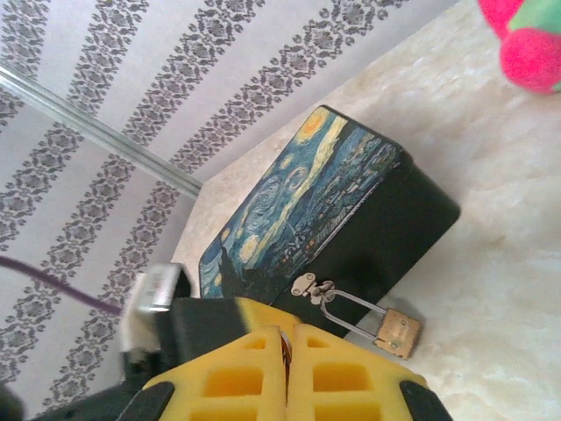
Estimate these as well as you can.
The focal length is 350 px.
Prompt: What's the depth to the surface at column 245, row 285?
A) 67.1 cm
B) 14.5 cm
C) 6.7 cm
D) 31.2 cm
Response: D) 31.2 cm

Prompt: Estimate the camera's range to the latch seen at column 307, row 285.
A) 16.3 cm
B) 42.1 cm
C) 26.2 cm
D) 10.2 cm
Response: C) 26.2 cm

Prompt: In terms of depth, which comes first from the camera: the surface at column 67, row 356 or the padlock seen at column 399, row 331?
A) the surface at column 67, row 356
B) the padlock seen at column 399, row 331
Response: B) the padlock seen at column 399, row 331

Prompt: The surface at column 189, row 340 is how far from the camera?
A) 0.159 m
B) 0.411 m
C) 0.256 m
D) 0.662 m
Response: A) 0.159 m

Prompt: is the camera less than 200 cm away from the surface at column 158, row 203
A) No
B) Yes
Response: B) Yes

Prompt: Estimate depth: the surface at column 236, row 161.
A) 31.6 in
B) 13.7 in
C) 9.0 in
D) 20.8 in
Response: A) 31.6 in

